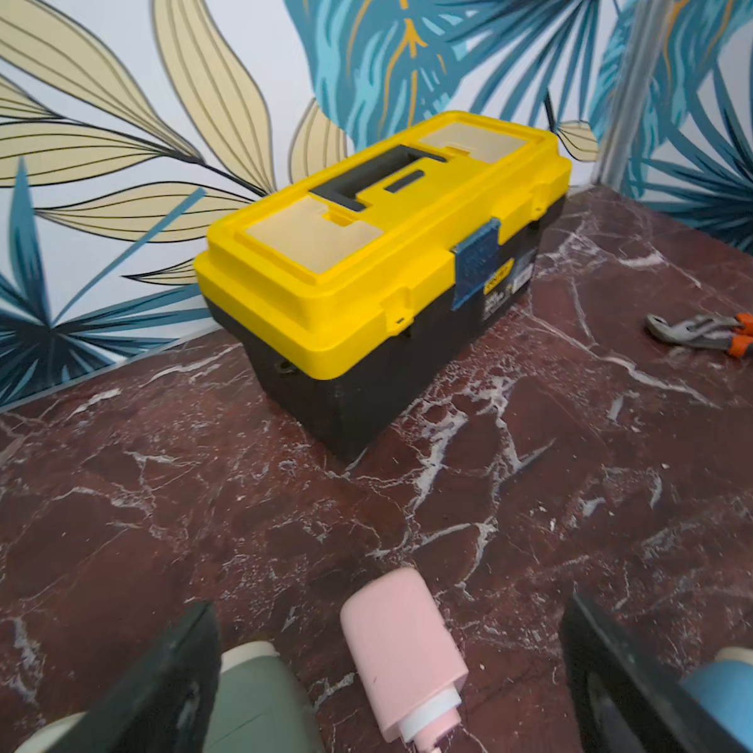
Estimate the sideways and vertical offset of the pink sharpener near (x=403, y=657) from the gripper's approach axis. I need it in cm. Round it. 1 centimeter right, 14 centimeters down.
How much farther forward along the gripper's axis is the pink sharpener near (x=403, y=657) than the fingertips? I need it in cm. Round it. About 8 centimeters.
